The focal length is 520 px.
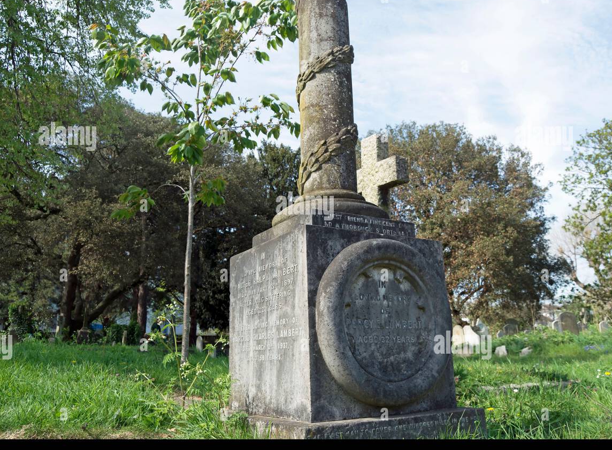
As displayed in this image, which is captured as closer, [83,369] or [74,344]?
[83,369]

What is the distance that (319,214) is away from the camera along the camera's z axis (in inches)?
186

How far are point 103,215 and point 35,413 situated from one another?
1402cm

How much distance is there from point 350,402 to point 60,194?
17252mm

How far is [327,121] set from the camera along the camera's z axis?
5.29 meters

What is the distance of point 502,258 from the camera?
19970 millimetres

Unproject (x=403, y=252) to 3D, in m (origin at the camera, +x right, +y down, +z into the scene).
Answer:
(0.87, 0.25, 4.63)

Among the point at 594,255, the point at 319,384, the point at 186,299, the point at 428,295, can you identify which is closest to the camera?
the point at 319,384

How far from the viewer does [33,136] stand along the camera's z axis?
34.2 feet

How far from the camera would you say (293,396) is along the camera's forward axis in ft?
13.6

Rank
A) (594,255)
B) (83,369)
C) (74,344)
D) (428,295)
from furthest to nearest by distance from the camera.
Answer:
(594,255) → (74,344) → (83,369) → (428,295)

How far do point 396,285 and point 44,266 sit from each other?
2040cm

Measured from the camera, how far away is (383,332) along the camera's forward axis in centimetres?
441

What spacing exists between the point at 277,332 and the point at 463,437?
1.74 meters

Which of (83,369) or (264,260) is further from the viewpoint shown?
(83,369)

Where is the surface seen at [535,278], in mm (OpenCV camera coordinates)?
(10524, 2452, 23634)

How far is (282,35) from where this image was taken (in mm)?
9557

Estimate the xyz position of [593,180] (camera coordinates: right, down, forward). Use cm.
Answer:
(1183, -183, 2133)

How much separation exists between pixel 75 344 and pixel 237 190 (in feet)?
27.3

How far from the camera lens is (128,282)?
68.2 feet

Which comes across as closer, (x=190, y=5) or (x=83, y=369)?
(x=83, y=369)

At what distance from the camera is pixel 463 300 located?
2226cm

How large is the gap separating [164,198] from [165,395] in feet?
57.2
